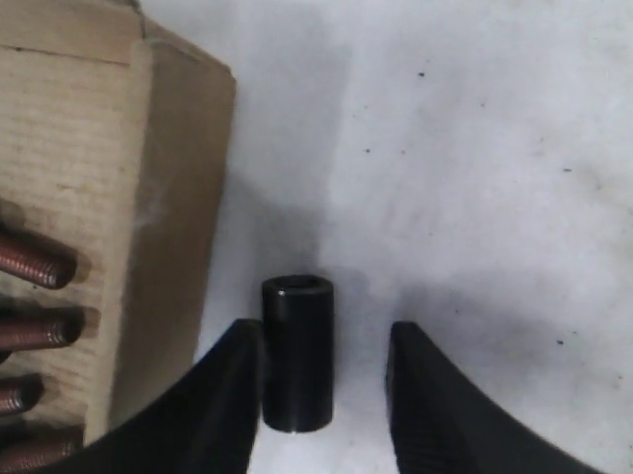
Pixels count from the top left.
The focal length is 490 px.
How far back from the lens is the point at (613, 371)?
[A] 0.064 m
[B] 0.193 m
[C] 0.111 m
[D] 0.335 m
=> C
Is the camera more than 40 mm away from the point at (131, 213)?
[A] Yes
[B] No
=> A
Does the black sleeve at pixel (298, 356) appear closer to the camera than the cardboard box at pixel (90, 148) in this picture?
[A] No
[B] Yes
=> B
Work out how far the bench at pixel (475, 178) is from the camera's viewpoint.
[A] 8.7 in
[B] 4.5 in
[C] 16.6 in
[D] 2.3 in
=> B
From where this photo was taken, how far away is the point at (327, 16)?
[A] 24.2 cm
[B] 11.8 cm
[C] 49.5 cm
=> B
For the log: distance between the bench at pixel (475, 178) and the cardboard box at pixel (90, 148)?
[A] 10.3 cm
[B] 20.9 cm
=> A
